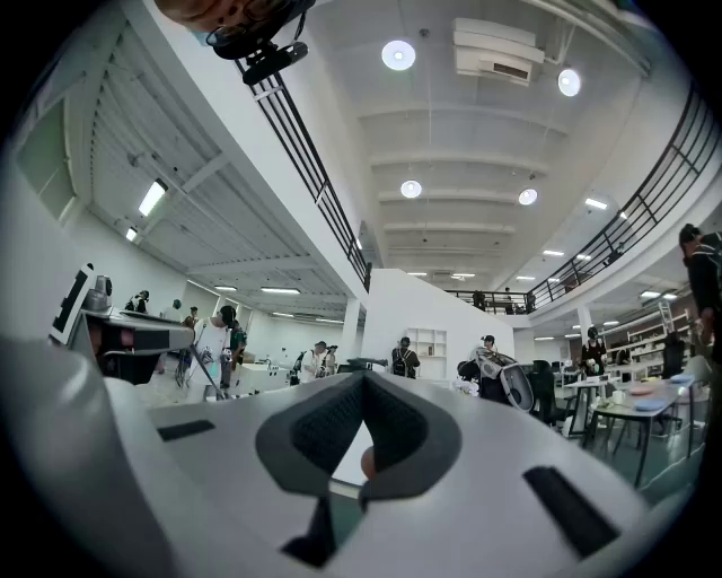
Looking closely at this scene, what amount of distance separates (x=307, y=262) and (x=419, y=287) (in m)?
3.270

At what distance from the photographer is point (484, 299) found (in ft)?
19.855

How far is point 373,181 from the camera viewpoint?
5.386 metres

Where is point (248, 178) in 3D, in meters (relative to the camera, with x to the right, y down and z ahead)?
(-1.083, -1.025, 1.258)

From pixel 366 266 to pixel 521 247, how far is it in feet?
22.700

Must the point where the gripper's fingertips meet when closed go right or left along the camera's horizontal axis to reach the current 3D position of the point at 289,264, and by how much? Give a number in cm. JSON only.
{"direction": "left", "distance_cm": 140.9}

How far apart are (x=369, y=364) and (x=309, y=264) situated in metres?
2.156

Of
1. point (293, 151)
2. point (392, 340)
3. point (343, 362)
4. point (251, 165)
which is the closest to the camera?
point (251, 165)

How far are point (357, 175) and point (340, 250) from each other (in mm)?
2345

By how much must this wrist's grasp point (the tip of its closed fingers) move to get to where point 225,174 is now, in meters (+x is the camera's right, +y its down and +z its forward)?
(-1.656, -1.413, 1.366)

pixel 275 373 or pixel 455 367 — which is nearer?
pixel 455 367

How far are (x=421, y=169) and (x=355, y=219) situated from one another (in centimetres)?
282.3

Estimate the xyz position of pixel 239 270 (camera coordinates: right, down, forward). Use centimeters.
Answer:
(-291.0, -41.5, 346.3)

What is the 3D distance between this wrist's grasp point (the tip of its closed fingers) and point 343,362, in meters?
3.874

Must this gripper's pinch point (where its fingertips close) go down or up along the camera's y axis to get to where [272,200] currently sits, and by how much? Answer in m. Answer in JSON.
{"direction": "up", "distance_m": 0.955}

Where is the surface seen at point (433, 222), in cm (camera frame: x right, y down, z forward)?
(301.5, -282.7, 683.3)

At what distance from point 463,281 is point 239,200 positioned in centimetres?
1094.3

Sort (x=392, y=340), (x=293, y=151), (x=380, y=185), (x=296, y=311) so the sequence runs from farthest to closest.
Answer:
(x=296, y=311) → (x=380, y=185) → (x=392, y=340) → (x=293, y=151)

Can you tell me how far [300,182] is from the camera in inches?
72.09

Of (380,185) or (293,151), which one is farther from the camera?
(380,185)

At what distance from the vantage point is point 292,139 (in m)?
1.699

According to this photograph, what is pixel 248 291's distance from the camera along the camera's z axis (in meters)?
5.717

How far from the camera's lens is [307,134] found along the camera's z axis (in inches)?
76.23

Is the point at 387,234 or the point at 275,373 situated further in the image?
the point at 387,234

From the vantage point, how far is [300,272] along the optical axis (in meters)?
3.739

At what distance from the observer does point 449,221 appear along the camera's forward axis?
6591mm

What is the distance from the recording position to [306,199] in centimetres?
196.7
